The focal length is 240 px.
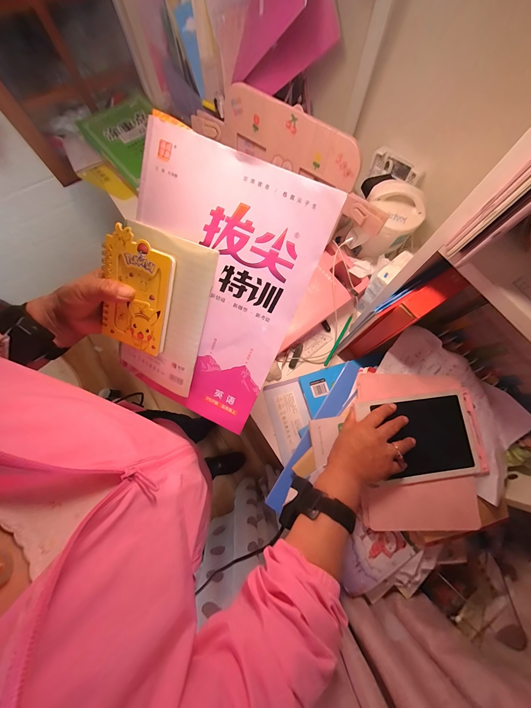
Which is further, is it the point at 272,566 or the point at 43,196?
the point at 43,196

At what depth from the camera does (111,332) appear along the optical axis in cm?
30.9

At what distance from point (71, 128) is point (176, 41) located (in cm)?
48.1

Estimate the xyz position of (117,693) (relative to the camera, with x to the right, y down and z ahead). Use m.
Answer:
(-0.084, 0.193, 0.138)

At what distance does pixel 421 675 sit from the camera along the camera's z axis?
11.78 inches

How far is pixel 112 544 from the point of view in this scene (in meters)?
0.18

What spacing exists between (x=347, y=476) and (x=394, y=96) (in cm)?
71.1

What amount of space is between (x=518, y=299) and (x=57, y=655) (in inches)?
18.06

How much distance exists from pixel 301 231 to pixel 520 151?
18.1 cm

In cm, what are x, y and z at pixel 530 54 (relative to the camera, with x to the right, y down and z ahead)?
(40.4, -45.7, 37.2)

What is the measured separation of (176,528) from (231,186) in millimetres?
338

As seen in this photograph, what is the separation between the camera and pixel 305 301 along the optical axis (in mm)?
531

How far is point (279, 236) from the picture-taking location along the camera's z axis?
0.25 meters

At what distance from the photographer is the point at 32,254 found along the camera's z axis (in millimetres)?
1126

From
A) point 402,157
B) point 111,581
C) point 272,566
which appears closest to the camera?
point 111,581

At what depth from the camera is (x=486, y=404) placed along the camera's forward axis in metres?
0.45

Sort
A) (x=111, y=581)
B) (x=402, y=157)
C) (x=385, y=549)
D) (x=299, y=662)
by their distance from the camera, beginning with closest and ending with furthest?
(x=111, y=581) → (x=299, y=662) → (x=385, y=549) → (x=402, y=157)

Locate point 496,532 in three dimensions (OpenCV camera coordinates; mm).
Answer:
(553, 428, 583)

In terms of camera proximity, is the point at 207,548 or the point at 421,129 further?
the point at 207,548

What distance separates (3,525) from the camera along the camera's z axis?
5.63 inches

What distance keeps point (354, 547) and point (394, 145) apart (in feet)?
2.61

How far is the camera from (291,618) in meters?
0.22
